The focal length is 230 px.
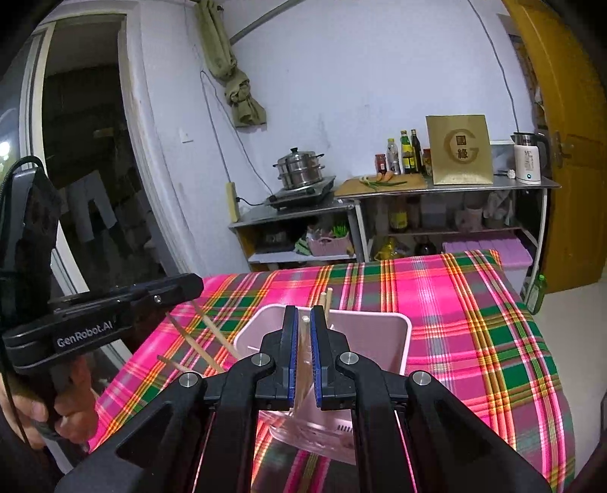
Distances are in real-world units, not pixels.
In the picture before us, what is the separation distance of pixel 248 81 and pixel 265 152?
554 millimetres

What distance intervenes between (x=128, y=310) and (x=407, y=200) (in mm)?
1380

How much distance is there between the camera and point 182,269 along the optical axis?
122.1 cm

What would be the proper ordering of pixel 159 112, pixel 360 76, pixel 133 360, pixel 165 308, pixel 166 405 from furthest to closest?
pixel 360 76
pixel 159 112
pixel 133 360
pixel 165 308
pixel 166 405

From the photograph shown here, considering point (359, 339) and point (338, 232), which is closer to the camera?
point (359, 339)

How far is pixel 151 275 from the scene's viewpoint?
102.94 inches

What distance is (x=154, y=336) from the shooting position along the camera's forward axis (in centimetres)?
46.0

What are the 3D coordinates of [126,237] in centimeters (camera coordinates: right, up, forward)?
(-223.9, 21.3, 236.5)

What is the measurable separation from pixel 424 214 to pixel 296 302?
3.608ft

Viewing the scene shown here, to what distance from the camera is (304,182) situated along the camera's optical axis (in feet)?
4.04

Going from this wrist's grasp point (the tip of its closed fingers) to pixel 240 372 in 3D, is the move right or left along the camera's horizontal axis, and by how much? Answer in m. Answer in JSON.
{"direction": "left", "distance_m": 0.022}

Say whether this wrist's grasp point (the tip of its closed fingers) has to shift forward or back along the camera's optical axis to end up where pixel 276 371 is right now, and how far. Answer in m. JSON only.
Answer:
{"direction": "back", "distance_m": 0.054}

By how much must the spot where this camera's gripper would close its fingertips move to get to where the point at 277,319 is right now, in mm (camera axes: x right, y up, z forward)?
(-27, -30, 105)

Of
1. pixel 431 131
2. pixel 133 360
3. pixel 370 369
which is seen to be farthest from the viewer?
pixel 431 131

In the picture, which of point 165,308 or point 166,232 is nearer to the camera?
point 165,308

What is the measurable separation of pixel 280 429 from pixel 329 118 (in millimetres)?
1515

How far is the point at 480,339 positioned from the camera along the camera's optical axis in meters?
0.24

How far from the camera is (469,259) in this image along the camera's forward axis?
40.8 cm

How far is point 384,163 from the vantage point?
1.27m

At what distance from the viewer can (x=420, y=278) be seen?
0.41 meters

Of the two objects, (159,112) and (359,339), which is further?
(159,112)

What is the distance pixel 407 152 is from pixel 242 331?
4.412ft

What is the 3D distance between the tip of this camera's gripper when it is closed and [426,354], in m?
0.24

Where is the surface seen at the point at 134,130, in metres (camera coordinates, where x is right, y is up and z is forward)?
(-0.898, 0.665, 0.871)

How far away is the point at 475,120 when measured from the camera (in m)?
0.64

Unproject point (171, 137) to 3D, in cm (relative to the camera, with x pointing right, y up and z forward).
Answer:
(-67.0, 60.2, 94.8)

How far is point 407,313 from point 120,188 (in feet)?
10.11
